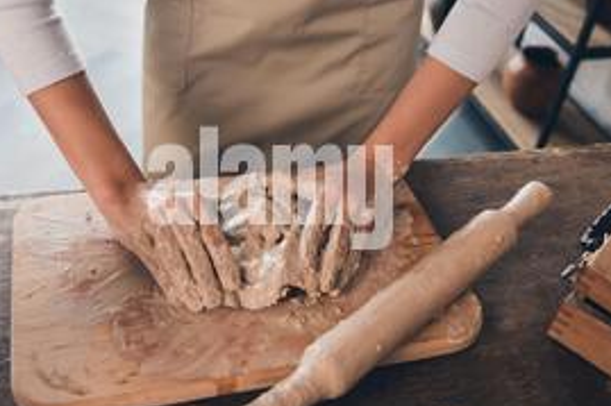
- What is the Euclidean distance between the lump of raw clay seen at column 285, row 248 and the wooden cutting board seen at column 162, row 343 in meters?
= 0.159
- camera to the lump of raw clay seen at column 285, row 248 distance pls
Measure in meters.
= 0.919
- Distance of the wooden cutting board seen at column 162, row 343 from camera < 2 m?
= Yes
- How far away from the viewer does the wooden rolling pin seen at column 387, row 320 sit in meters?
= 0.827
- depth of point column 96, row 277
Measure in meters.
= 0.922
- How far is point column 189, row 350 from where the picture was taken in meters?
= 0.851
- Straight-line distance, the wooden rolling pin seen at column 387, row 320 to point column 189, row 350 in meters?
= 0.187
